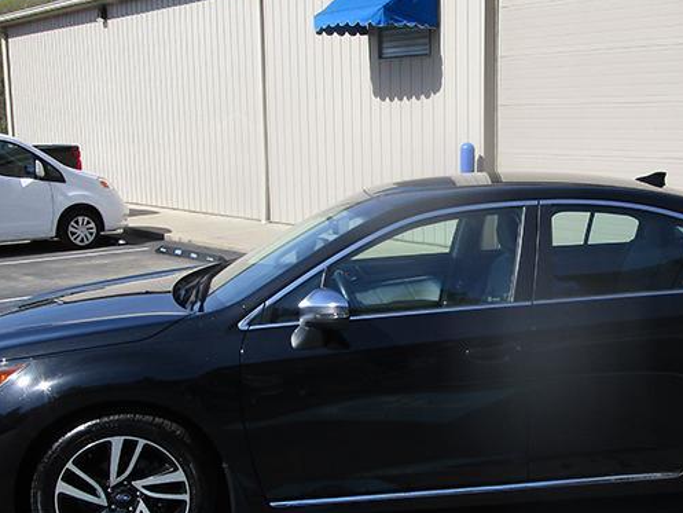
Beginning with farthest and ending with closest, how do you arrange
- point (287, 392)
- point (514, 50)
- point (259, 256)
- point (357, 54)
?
point (357, 54) → point (514, 50) → point (259, 256) → point (287, 392)

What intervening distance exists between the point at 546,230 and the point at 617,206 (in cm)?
38

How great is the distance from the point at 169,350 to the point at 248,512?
2.48ft

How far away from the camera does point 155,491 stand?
13.8 feet

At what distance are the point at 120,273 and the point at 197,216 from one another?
20.0 ft

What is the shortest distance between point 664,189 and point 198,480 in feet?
8.24

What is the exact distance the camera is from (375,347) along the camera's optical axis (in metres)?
4.20

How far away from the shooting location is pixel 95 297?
5.04 metres

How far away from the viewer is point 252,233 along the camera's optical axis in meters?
16.3

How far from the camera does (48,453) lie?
4.18 metres

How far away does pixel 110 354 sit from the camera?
419cm

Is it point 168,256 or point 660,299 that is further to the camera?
point 168,256

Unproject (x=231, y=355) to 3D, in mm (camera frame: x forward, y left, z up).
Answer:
(4197, 443, -407)

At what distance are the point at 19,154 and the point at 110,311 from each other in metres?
10.9

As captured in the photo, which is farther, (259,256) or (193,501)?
(259,256)

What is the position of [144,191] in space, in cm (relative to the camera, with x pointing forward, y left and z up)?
(2164, 403, 133)

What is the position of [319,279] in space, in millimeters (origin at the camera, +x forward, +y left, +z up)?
(4312, 88, -101)

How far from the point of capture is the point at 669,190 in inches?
187

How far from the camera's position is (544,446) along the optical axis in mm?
4267

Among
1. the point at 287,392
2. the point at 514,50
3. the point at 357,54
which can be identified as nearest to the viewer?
the point at 287,392

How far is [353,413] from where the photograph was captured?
13.8 feet

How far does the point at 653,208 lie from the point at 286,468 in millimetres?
2006

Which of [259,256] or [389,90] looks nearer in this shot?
[259,256]
